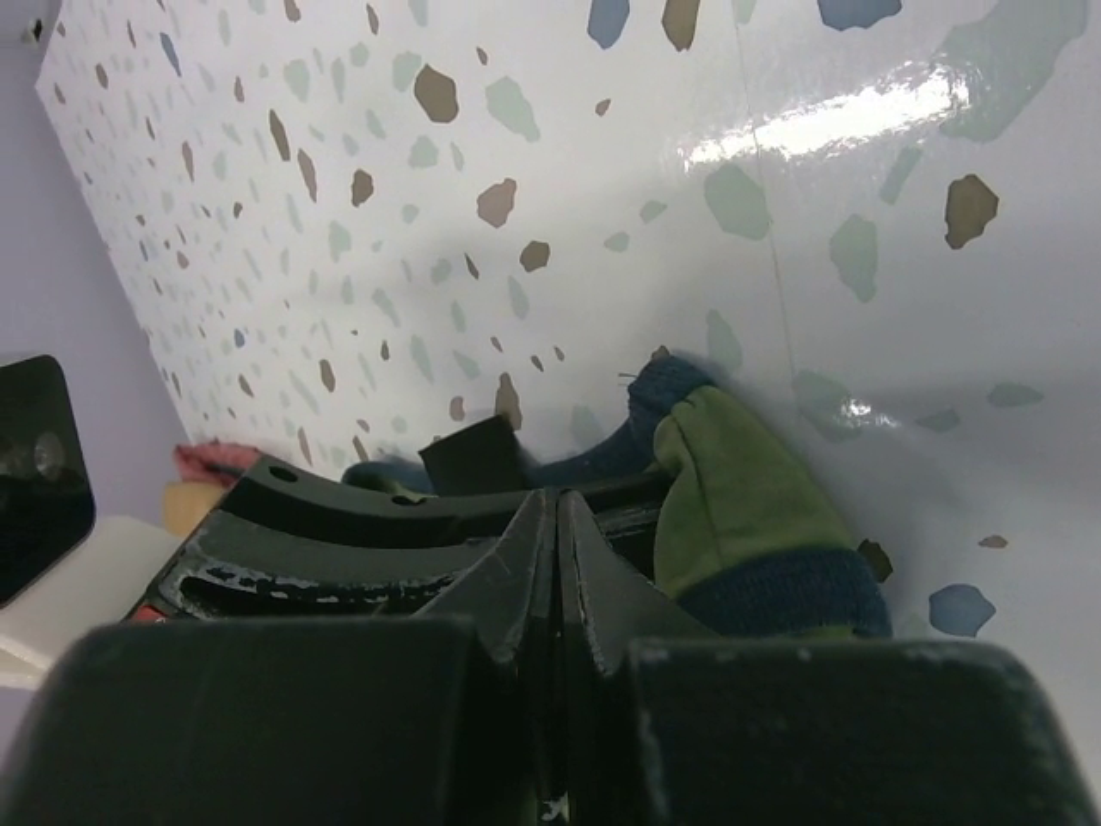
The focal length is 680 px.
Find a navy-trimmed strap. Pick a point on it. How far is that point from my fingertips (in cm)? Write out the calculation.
Where the fingertips would meet: pixel (557, 505), depth ≈ 14.9 cm
Navy-trimmed strap: pixel (793, 592), depth ≈ 14.1 cm
Ahead = object depth - fingertip depth = 14.1 - 14.9 = -0.8 cm
Right of the fingertips ≈ 5.0 cm
Down from the fingertips ≈ 1.8 cm
Distance = √(ahead² + right² + down²) = √((-0.8)² + 5.0² + 1.8²) = 5.4 cm
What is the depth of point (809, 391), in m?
0.155
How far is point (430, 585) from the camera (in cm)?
13.9
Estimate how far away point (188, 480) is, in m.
0.504
